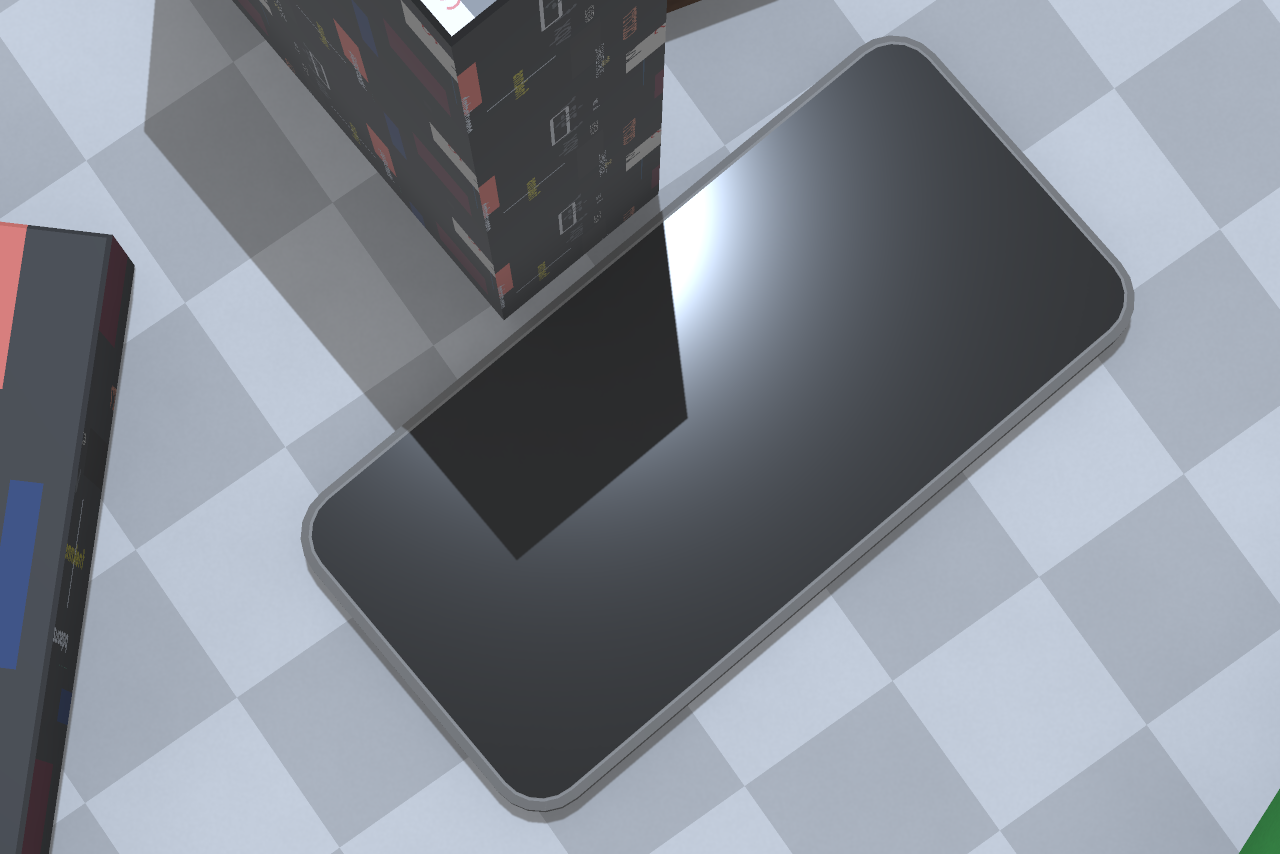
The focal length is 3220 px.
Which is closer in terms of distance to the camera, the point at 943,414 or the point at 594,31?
the point at 594,31

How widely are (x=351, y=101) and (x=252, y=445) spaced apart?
6.9 cm

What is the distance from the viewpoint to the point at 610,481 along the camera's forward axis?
55.1cm

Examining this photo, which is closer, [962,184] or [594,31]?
[594,31]

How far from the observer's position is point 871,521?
55.0 cm

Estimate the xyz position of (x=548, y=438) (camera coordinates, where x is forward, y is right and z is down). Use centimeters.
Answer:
(55.2, -1.6, 0.2)

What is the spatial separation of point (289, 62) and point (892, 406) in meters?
0.121

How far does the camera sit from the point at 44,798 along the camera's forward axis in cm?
53.8

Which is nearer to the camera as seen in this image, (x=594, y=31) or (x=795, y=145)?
(x=594, y=31)

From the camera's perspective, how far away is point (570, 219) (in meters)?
0.531

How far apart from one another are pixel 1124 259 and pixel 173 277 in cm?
16.7

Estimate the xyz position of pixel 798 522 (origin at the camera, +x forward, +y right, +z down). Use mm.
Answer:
(550, 27, 16)

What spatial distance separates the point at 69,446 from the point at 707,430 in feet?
0.354

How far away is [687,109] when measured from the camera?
57.0 cm

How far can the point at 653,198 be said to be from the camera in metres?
0.568

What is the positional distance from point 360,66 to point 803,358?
109 mm

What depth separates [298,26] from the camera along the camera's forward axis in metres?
0.514

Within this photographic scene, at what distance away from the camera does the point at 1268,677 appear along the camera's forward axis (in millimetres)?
555

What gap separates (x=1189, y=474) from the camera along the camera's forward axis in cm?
56.0

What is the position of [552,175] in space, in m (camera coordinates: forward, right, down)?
(0.494, -0.013, -0.039)

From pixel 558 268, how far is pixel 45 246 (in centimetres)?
8.8
